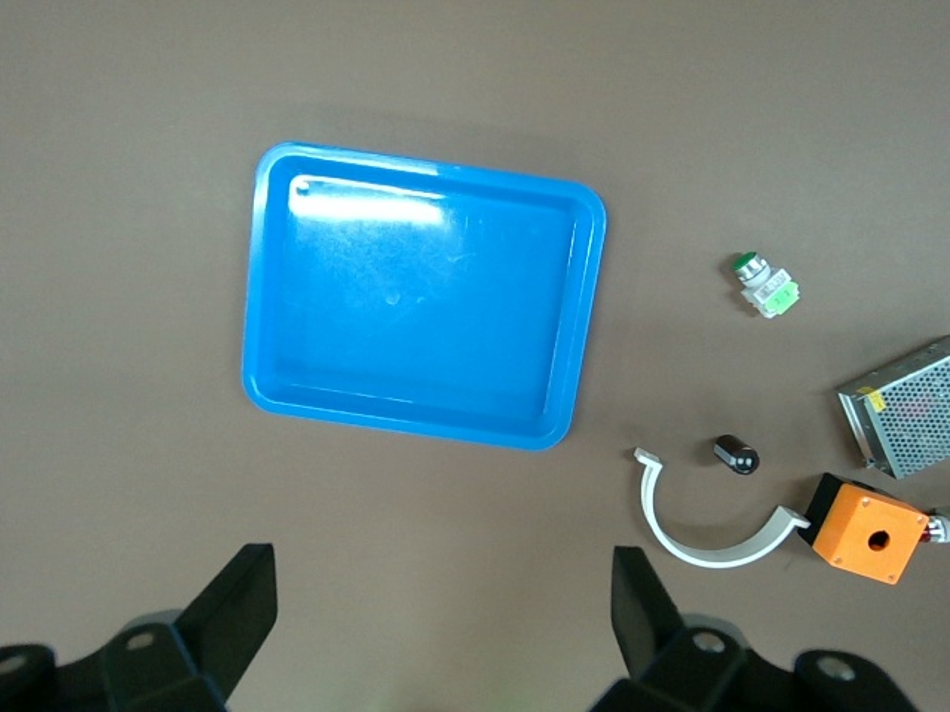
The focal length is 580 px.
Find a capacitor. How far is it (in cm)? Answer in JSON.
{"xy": [739, 459], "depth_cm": 56.3}
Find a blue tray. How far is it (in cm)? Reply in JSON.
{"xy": [420, 289], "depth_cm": 58.1}
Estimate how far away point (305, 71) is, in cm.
54.5
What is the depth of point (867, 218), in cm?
56.2
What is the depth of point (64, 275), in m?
0.58
